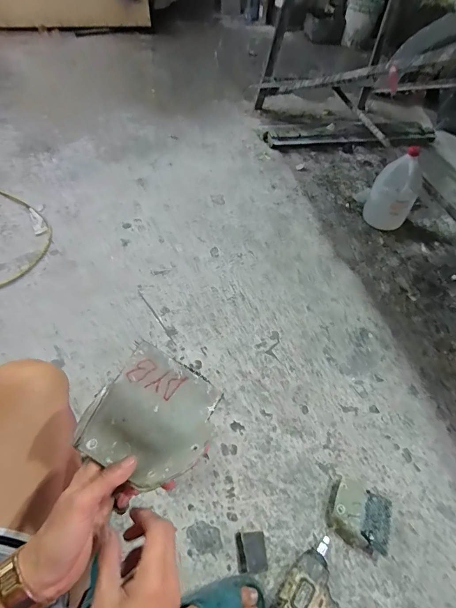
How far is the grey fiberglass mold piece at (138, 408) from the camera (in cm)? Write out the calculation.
Edges: (202, 376), (132, 486)
Physical size ≈ 13.1 cm
Size in pixels = √((202 - 132)² + (486 - 376)²) = 130 px
Focal length ≈ 340 px
Distance from the camera = focal length × physical size / size in pixels = 340 × 13.1 / 130 = 34.3 cm
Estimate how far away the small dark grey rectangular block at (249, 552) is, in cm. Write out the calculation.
Edges: (251, 531), (251, 574)
Physical size ≈ 9.0 cm
Size in pixels = 574 - 531 = 43 px
Distance from the camera = focal length × physical size / size in pixels = 340 × 9.0 / 43 = 71.2 cm
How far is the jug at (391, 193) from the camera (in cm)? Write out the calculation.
Edges: (418, 146), (375, 229)
Physical size ≈ 37.7 cm
Size in pixels = √((418 - 375)² + (229 - 146)²) = 93 px
Distance from the camera = focal length × physical size / size in pixels = 340 × 37.7 / 93 = 137.8 cm
